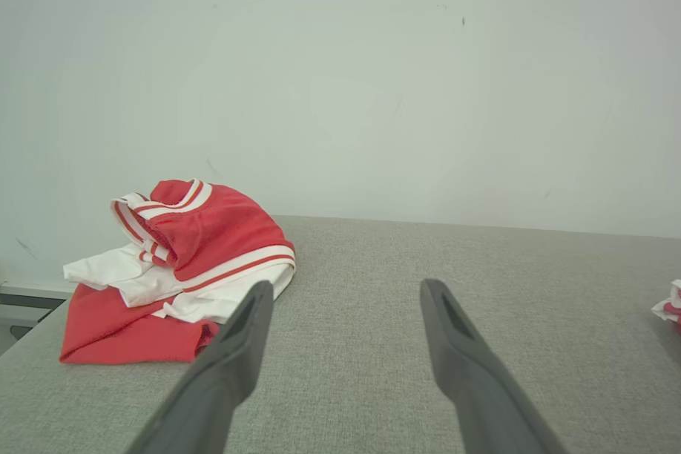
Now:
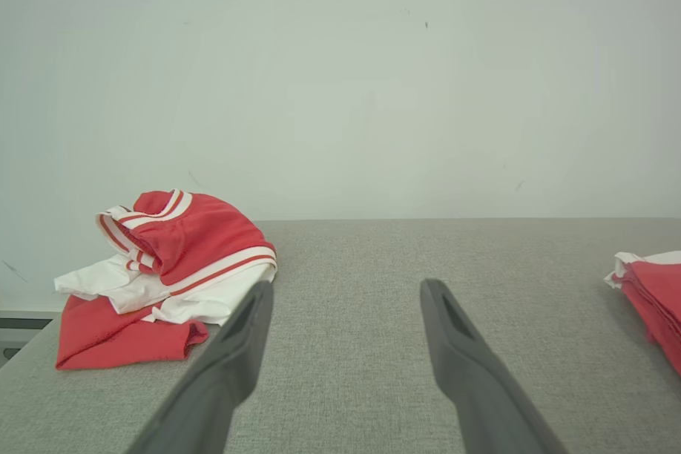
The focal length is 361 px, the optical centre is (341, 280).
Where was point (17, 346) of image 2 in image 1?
[24, 324]
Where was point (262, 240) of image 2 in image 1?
[282, 239]
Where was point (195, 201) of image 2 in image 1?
[215, 193]
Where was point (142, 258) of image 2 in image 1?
[156, 250]
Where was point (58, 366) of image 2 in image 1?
[62, 359]
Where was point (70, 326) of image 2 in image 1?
[77, 317]
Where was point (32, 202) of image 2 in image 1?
[47, 181]
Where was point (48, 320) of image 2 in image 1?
[58, 302]
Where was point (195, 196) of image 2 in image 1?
[215, 187]
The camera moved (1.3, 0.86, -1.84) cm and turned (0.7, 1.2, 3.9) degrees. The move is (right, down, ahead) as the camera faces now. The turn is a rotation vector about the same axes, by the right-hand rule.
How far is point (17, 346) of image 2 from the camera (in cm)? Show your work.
Same point in image 1: (24, 324)
Lens distortion: too large to triangulate
Estimated depth ≈ 74.3 cm
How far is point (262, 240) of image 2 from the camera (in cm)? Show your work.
Same point in image 1: (282, 239)
Lens distortion: small
Corrected for the turn = (282, 239) rotated by (-0.7, -1.2, -3.9) degrees = (272, 248)
Shift in x = 272 − 262 = 10 px
Pixels from centre = 272 − 341 = -69 px
Depth = (focal length × move right − pixels from centre × move ahead) / shift = (361 × 1.3 − (-69) × (-1.84)) / 10 = (469.3 − 126.96) / 10 = 342.34 / 10 = 34.2 cm
